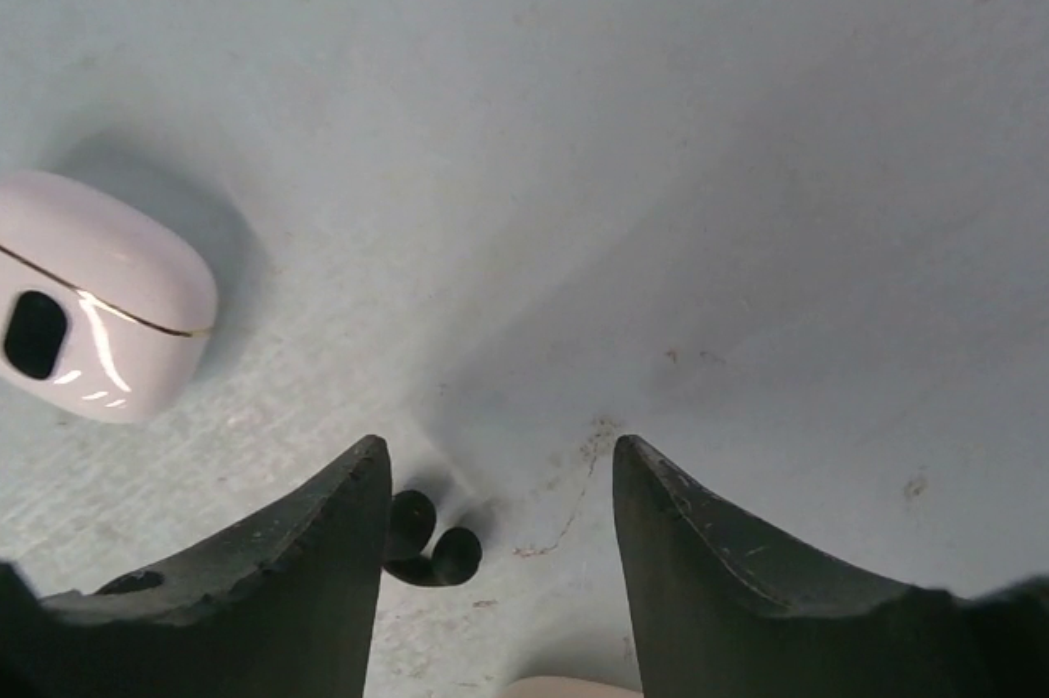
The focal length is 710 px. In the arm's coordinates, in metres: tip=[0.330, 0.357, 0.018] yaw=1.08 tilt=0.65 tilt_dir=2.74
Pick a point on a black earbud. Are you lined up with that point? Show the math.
Black earbud: at (445, 568)
Where the gripper would land if it went straight down: (503, 428)
Gap right in the picture: about -0.013 m
Gap up in the picture: about -0.032 m
Picture right, in the arm's axes = (cos(yaw), sin(yaw)) = (cos(1.08), sin(1.08)) = (0.471, 0.882)
Picture up, in the arm's axes = (-sin(yaw), cos(yaw)) = (-0.882, 0.471)
Move = gap right * picture right + gap up * picture up = -0.013 * (0.471, 0.882) + (-0.032) * (-0.882, 0.471) = (0.022, -0.027) m
New position = tip + move = (0.330, 0.357) + (0.022, -0.027) = (0.352, 0.330) m
Length of the move = sqrt(0.022^2 + (-0.027)^2) = 0.035 m
Lined up (within 0.02 m)? 0.035 >= 0.02, so no
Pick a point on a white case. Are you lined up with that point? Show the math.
White case: at (51, 241)
Where the gripper would land if it went straight down: (503, 428)
Gap right in the picture: about -0.085 m
Gap up in the picture: about 0.044 m
Picture right, in the arm's axes = (cos(yaw), sin(yaw)) = (cos(1.08), sin(1.08)) = (0.471, 0.882)
Picture up, in the arm's axes = (-sin(yaw), cos(yaw)) = (-0.882, 0.471)
Move = gap right * picture right + gap up * picture up = -0.085 * (0.471, 0.882) + 0.044 * (-0.882, 0.471) = (-0.079, -0.054) m
New position = tip + move = (0.330, 0.357) + (-0.079, -0.054) = (0.251, 0.303) m
Length of the move = sqrt((-0.079)^2 + (-0.054)^2) = 0.096 m
Lined up (within 0.02 m)? 0.096 >= 0.02, so no
